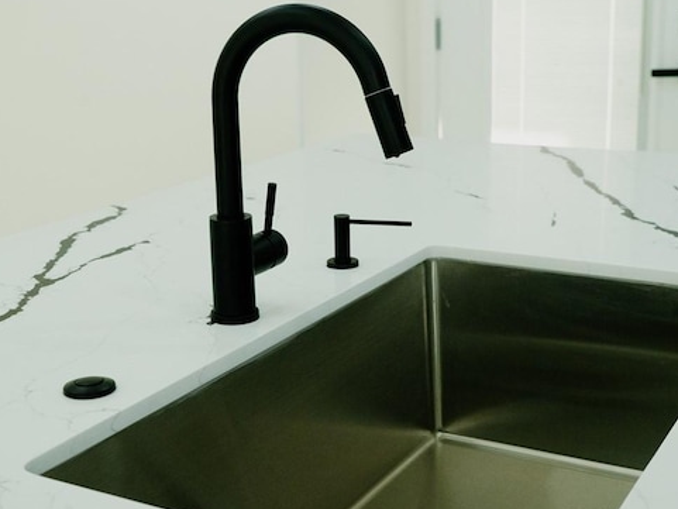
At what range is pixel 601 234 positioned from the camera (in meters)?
1.45

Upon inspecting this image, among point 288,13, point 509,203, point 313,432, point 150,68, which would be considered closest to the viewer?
point 288,13

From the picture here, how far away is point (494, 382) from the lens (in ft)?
4.66

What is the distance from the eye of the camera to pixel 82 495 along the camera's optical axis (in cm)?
81

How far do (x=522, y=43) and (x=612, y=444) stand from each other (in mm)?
2787

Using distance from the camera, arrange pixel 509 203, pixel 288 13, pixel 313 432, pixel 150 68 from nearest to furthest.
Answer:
pixel 288 13 < pixel 313 432 < pixel 509 203 < pixel 150 68

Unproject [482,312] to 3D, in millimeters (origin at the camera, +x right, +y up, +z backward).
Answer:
(182, -73, -1411)

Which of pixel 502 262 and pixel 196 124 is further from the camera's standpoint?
pixel 196 124

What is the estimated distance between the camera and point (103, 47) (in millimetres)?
3608

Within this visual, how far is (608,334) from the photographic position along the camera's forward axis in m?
1.35

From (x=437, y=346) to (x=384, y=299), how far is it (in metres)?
0.15

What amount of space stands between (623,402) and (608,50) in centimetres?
266

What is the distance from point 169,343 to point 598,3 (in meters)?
3.02

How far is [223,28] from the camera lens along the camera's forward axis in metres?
3.58

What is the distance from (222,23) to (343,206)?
2.09 m

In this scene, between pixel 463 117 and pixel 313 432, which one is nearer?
pixel 313 432

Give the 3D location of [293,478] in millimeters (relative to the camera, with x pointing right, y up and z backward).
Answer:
(-48, -238, -1182)

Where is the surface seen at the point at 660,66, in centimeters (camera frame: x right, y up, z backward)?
(108, 63, -372)

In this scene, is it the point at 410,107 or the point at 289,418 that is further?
the point at 410,107

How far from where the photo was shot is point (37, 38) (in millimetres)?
3655

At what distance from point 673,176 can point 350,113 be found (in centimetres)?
226

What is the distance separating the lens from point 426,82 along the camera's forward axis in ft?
13.5

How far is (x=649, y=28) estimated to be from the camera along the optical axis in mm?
3714
